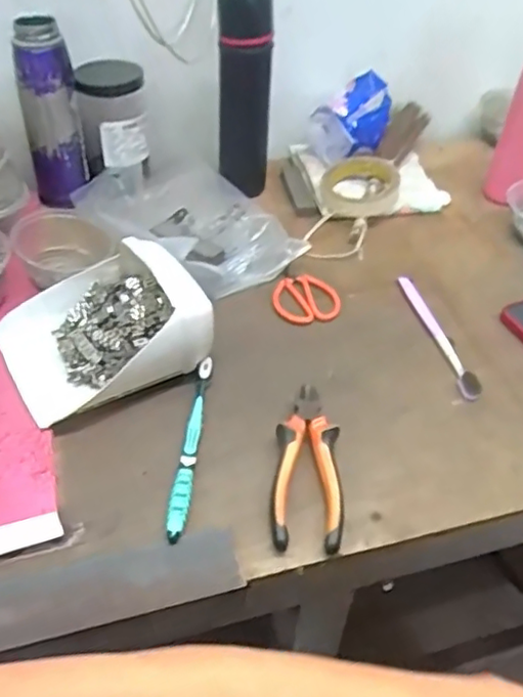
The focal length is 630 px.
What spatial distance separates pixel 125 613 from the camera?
439 millimetres

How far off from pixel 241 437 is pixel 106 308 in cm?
17.9

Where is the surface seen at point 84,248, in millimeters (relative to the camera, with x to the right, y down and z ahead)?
(-200, -114, 706)

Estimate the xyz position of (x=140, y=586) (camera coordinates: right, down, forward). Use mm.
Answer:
(-83, 164, 441)

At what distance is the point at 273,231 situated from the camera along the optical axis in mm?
740

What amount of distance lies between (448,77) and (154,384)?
77.3cm

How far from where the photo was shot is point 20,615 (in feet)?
1.407

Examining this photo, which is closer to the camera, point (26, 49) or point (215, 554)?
point (215, 554)

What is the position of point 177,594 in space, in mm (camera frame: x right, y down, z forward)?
(-59, 171, 449)

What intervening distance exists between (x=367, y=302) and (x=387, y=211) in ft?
0.540

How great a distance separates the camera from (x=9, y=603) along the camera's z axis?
43.4 centimetres

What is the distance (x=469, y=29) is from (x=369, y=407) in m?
0.730

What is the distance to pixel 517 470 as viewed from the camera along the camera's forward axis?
54.8cm

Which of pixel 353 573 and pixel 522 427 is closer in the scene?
pixel 353 573

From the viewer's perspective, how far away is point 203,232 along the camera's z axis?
772 millimetres

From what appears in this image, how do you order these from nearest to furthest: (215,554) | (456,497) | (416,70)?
1. (215,554)
2. (456,497)
3. (416,70)

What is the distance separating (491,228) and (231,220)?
33.3 centimetres

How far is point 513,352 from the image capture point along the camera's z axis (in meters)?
0.642

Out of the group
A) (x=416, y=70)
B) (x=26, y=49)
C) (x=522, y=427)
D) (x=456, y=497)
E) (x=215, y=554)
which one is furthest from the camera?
(x=416, y=70)

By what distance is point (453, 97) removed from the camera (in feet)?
3.438

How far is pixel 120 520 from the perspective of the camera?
0.494 m

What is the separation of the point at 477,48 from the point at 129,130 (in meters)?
0.604

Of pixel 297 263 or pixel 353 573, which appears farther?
pixel 297 263
